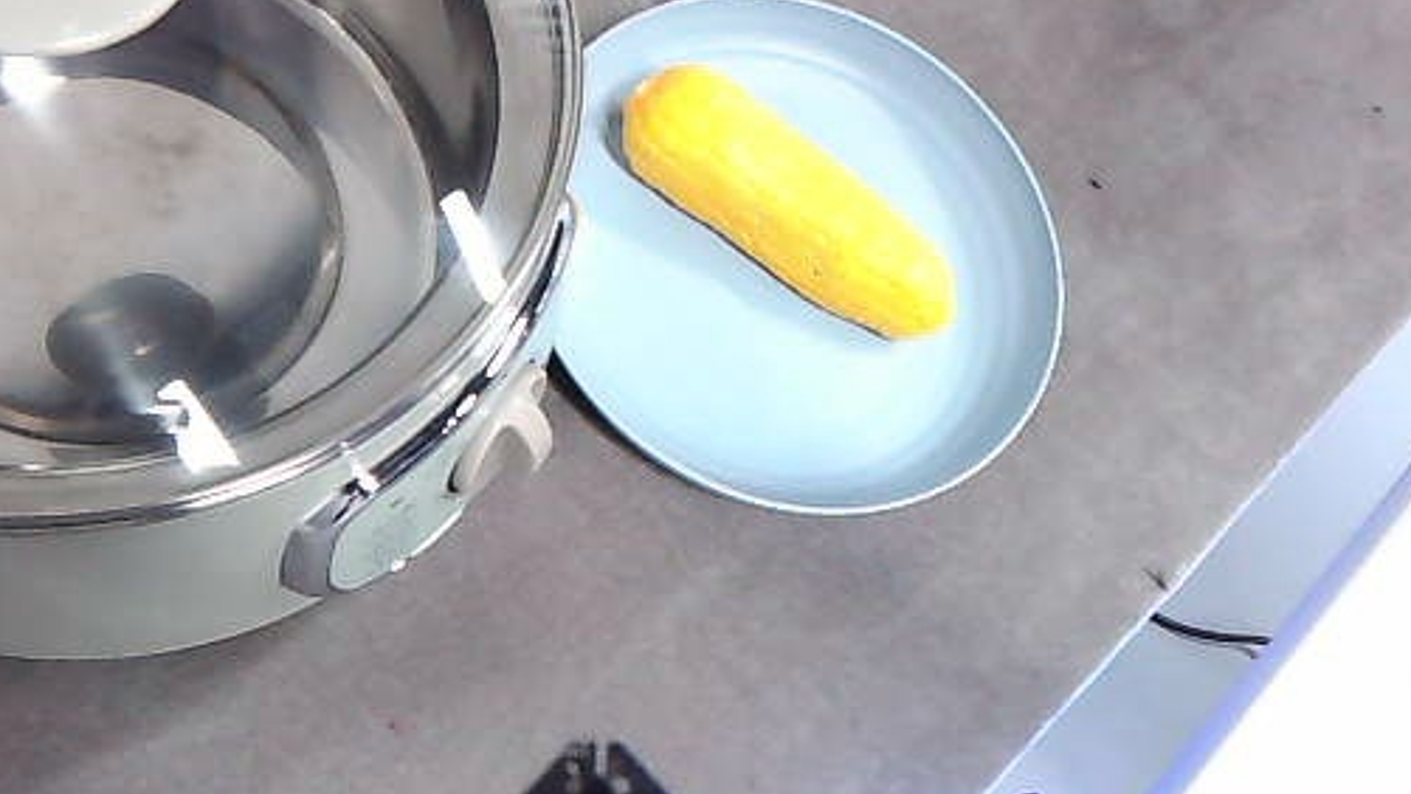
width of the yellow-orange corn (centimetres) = 4
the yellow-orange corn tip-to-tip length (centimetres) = 13
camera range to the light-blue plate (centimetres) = 44
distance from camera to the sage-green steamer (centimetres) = 27
